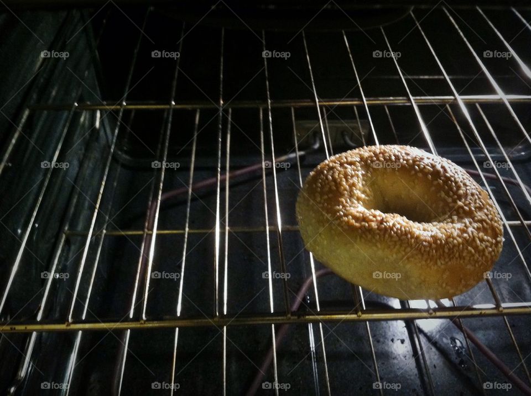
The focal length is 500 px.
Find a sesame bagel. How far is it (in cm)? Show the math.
Location: (399, 221)
Edges: (300, 195), (500, 249)
Size in the image = √((500 - 300)² + (249 - 195)²) = 207 px
Actual size ≈ 10.8 cm
Distance from the camera = focal length × actual size / size in the image = 500 × 10.8 / 207 = 26.1 cm
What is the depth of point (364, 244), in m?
0.251
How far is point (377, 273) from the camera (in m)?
0.253
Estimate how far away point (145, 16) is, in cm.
34.4
